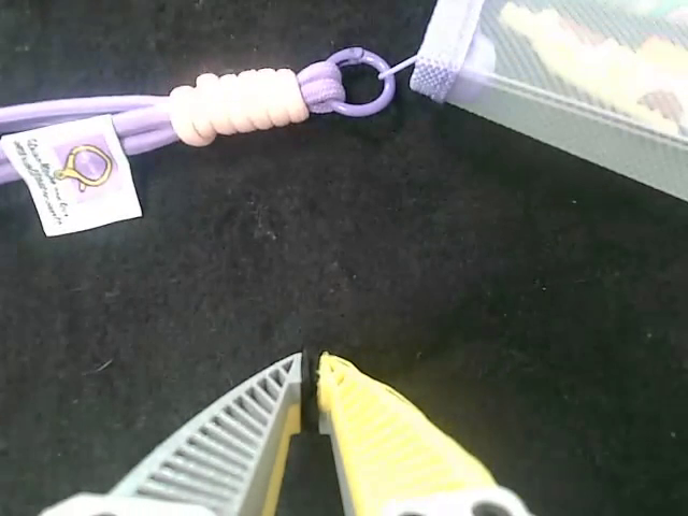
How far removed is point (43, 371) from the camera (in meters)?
0.15

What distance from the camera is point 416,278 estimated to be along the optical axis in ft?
0.51

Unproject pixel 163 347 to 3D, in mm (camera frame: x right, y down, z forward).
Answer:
(-53, 30, 153)

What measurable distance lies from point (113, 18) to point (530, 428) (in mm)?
187

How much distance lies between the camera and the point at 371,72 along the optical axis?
0.16 meters

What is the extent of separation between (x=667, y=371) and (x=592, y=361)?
0.90 inches

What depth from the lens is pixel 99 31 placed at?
162 mm

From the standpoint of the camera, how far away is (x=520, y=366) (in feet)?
0.50

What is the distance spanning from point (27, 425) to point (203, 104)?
11.4 centimetres

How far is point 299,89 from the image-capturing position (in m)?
0.15

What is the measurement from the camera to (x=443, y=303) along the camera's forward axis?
6.05 inches

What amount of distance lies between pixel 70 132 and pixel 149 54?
37 mm

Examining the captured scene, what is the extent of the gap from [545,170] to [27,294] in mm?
170

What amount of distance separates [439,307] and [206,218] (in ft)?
0.26

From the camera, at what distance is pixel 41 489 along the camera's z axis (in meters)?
0.15

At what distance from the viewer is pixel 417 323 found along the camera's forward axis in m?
0.15

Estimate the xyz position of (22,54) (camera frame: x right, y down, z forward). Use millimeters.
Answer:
(-102, -66, 161)

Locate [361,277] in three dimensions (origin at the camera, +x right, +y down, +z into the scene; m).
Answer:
(0.009, 0.008, 0.155)
